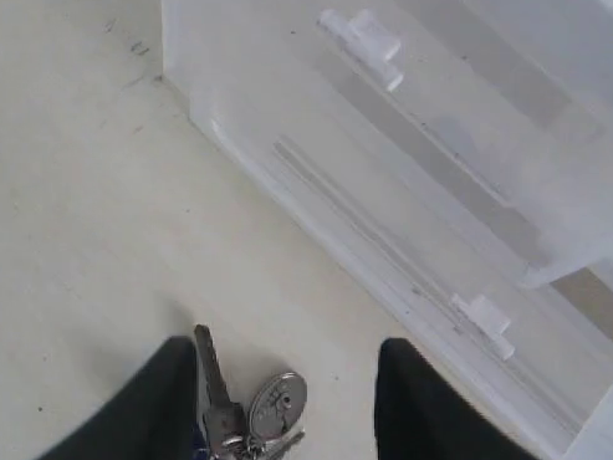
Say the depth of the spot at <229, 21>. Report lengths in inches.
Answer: about 9.0 in
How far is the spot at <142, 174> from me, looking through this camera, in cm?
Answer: about 33.5 cm
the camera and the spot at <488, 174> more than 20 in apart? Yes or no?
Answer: no
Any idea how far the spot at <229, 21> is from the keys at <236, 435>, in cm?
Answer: about 18.8 cm
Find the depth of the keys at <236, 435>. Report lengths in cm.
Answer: about 29.4 cm
